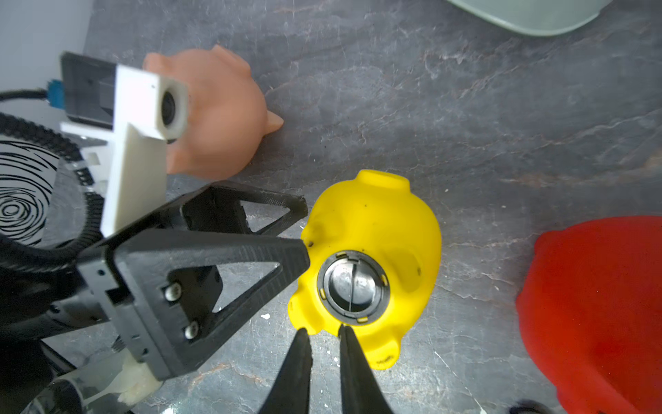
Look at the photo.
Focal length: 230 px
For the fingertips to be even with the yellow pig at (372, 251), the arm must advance 0.050 meters.
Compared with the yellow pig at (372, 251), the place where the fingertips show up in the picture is lower.
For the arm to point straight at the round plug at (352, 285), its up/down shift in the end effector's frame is 0.020 meters down.
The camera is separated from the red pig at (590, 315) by 0.118 meters.
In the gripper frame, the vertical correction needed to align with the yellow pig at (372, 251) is 0.004 meters up.
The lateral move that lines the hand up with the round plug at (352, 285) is 0.017 meters right.
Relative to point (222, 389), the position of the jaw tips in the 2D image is higher.
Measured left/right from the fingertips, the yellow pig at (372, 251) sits 0.028 meters right.
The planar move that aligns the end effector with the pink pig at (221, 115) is 0.089 meters left and 0.064 meters up.
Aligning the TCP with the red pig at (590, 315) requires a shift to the right.
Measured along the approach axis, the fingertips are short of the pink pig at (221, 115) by 0.146 meters.
